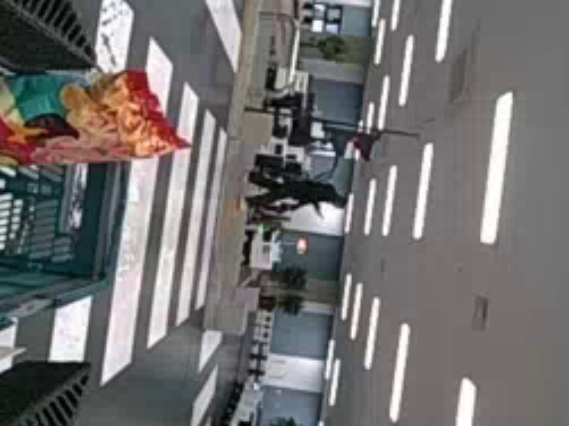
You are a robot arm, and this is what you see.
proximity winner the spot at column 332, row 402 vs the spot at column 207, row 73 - the spot at column 207, row 73
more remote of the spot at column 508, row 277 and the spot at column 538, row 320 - the spot at column 508, row 277
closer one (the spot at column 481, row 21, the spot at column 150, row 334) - the spot at column 150, row 334
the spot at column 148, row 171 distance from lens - 11.4 feet
